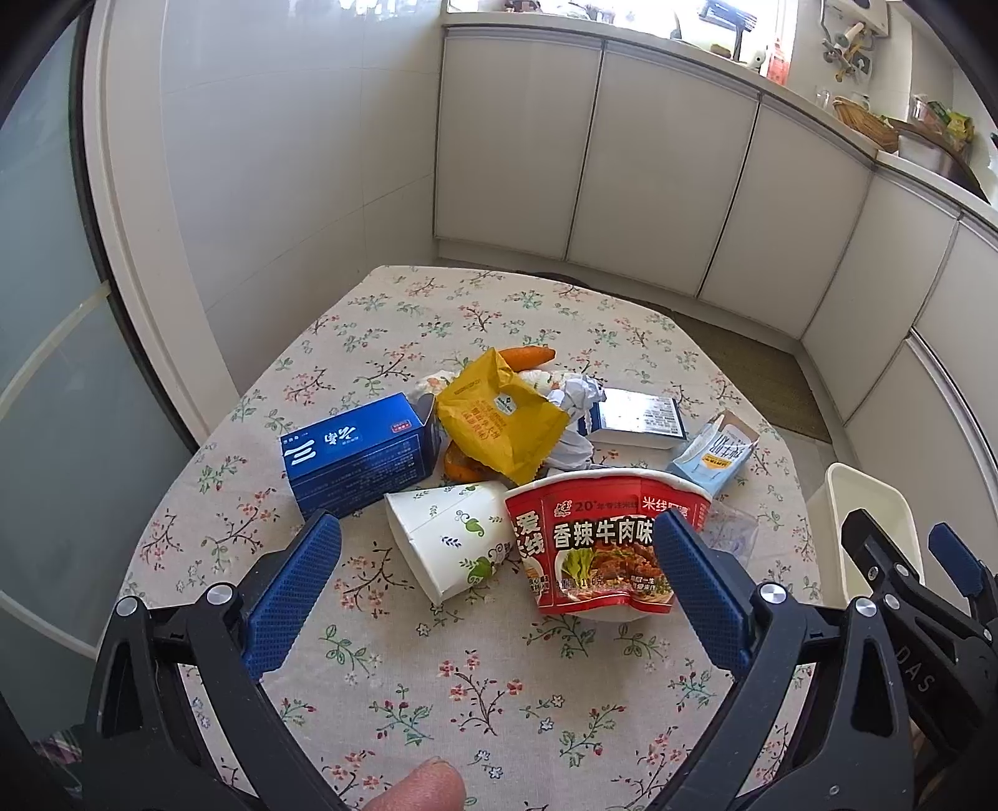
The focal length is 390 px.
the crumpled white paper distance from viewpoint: 27.6 cm.
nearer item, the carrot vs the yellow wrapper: The yellow wrapper.
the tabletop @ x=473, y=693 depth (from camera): 19.4 cm.
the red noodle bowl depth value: 21.1 cm.
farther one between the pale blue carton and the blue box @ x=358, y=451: The pale blue carton.
